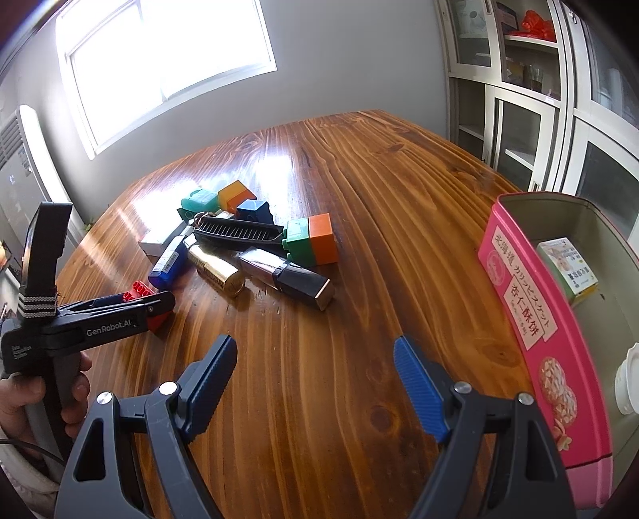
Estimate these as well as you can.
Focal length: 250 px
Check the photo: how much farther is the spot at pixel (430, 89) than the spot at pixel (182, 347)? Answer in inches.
32.6 inches

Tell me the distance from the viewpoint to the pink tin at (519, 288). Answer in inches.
4.9 inches

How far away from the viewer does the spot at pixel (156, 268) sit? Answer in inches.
8.9 inches

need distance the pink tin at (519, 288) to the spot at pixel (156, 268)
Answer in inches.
12.9 inches

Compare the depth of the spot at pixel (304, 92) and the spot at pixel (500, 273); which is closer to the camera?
the spot at pixel (500, 273)

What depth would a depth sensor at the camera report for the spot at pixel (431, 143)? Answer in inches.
15.4 inches

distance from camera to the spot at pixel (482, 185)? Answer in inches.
10.5 inches

